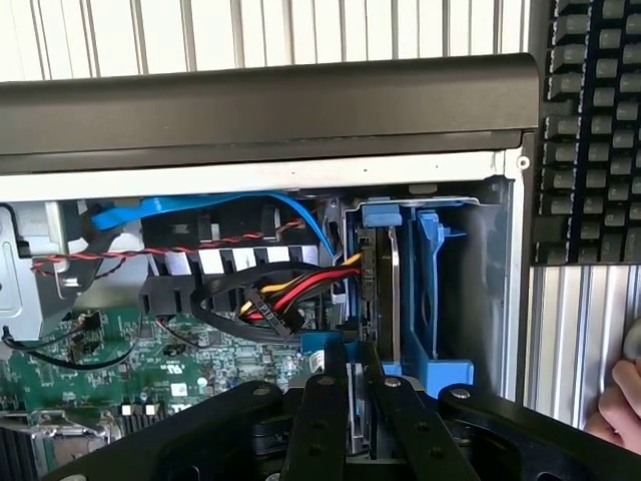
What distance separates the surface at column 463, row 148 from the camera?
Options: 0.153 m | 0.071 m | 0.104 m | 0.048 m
0.153 m

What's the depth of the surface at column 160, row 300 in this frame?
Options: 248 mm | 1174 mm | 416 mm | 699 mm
248 mm

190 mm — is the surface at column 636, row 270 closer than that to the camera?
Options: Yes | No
No

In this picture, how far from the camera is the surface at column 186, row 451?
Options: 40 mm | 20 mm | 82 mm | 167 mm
82 mm

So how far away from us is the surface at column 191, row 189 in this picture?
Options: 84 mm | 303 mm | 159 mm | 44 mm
159 mm

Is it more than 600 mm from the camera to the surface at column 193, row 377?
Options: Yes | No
No

